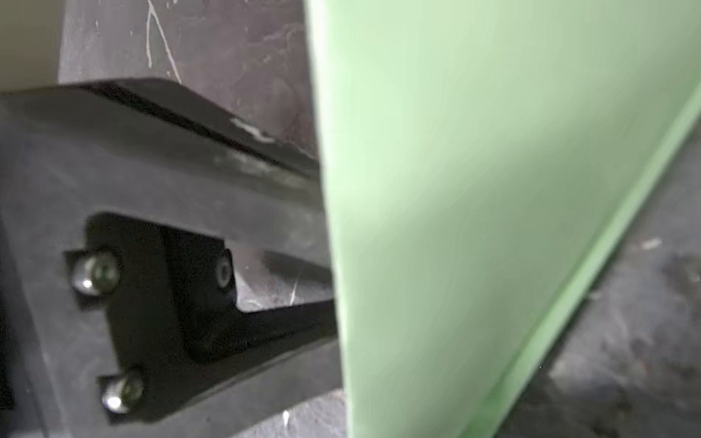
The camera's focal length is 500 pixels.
pixel (304,416) z-depth: 14.2 centimeters
pixel (278,179) vs pixel (260,71) closest: Pixel (278,179)
depth of pixel (201,228): 7.8 centimeters
distance from camera to pixel (237,173): 7.7 centimeters
pixel (589,436) z distance from camera: 7.7 centimeters
3D distance between pixel (237,173) and pixel (697,308): 6.7 centimeters
pixel (697,308) camera range: 6.3 centimeters
